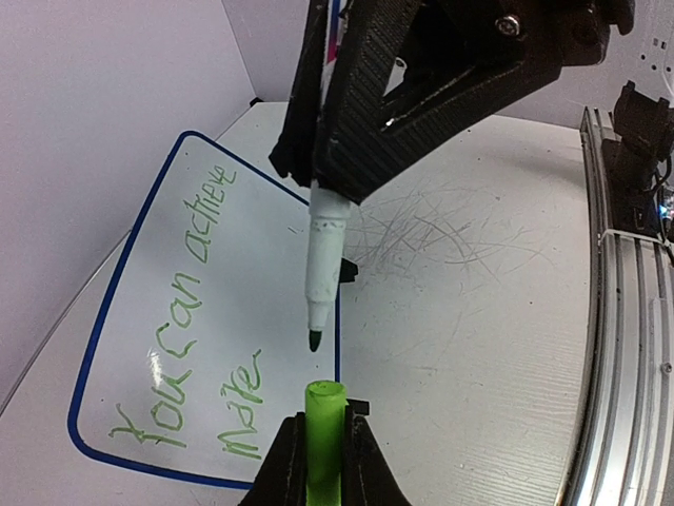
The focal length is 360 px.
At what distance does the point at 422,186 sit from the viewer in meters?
0.490

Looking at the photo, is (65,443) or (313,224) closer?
(313,224)

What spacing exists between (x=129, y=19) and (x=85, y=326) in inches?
21.36

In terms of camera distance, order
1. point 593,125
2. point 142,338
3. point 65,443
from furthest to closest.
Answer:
point 593,125
point 65,443
point 142,338

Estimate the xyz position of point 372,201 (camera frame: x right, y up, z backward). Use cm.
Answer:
(6.1, 6.2, -49.3)

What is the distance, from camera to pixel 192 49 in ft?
2.124

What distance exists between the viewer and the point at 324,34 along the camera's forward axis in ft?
0.262

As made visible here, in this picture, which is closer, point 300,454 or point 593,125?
point 300,454

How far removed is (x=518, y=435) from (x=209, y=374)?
265 mm

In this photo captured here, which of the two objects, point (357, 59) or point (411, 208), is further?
point (411, 208)

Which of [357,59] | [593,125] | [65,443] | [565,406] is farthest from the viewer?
[593,125]

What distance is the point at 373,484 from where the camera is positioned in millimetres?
62

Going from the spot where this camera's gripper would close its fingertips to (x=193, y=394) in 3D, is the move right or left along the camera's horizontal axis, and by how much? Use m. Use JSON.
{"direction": "left", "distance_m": 0.090}

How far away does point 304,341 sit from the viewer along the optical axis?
12.15 inches

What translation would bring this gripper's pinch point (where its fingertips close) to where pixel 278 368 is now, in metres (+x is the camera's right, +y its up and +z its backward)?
(-0.040, -0.046, -0.181)

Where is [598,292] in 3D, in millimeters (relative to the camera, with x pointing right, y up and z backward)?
(300, -51, -318)

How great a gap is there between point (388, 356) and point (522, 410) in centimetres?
14.3

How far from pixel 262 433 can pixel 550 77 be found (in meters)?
0.264

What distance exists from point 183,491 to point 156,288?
0.738 feet

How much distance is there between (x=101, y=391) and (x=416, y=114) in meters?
0.215

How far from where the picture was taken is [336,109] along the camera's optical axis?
6.9 centimetres

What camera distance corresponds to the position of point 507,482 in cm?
23.3

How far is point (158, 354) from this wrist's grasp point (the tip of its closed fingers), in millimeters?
162

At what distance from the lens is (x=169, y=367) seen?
8.31 inches

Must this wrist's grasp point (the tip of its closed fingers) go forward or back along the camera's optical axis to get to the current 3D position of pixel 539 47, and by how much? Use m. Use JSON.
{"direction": "back", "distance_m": 0.017}

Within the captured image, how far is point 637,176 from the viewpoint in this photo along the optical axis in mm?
352

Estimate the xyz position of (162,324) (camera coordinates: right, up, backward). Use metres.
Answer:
(-0.113, -0.053, -0.223)
